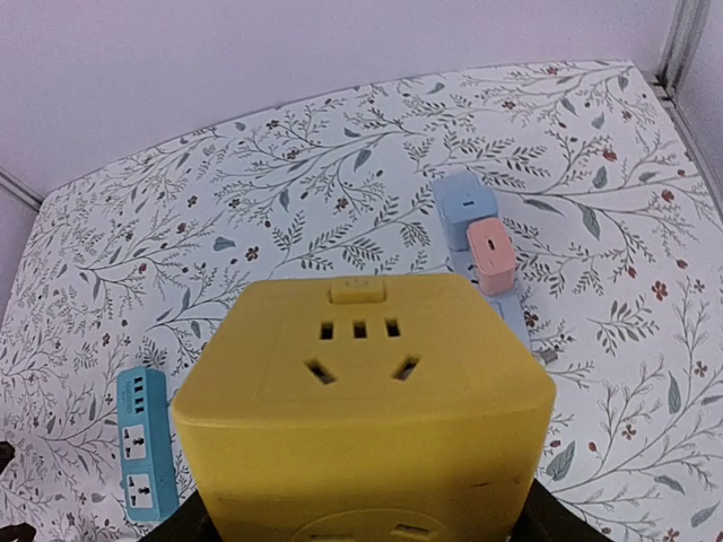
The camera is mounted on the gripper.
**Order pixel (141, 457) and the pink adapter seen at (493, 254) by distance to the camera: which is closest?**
The pink adapter seen at (493, 254), I think.

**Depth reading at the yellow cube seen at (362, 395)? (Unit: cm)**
5.2 centimetres or so.

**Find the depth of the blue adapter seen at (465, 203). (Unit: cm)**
Depth: 27.3 centimetres.

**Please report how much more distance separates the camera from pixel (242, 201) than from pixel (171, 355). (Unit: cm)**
That's about 6.0 centimetres.

